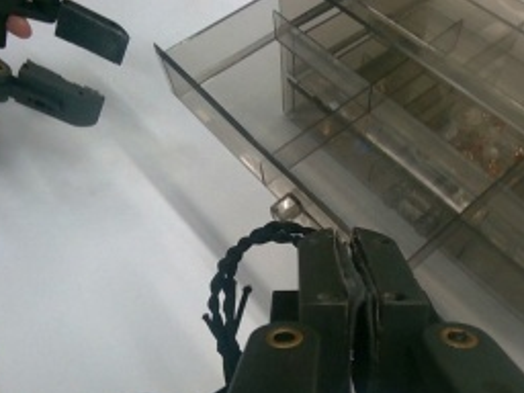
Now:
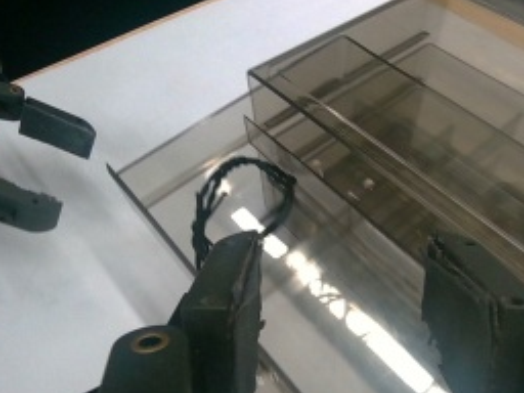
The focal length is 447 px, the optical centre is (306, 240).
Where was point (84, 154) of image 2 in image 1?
[117, 59]
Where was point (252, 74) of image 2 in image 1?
out of view
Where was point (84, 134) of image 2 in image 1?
[118, 37]
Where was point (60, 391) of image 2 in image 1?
[108, 278]
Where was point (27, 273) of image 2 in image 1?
[66, 175]
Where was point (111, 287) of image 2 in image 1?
[148, 189]
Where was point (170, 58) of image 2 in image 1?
out of view
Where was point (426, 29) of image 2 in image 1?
out of view
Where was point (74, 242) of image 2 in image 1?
[109, 149]
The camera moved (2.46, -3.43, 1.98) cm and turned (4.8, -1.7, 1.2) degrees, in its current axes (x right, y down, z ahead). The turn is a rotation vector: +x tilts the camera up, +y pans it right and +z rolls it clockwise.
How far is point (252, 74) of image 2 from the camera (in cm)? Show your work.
Same point in image 1: out of view, so can't triangulate
Estimated depth ≈ 20.4 cm
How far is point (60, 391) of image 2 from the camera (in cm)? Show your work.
Same point in image 1: (108, 278)
Lens distortion: small
Corrected for the turn = (108, 278) rotated by (-4.8, 1.7, -1.2) degrees = (123, 319)
Shift in y = 319 − 391 = -72 px
Pixels from centre = 319 − 240 = 79 px
Depth = (focal length × move down − pixels from centre × move ahead) / shift = (447 × (-3.43) − 79 × 1.98) / (-72) = (-1533.21 − 156.42) / (-72) = -1689.63 / (-72) = 23.5 cm
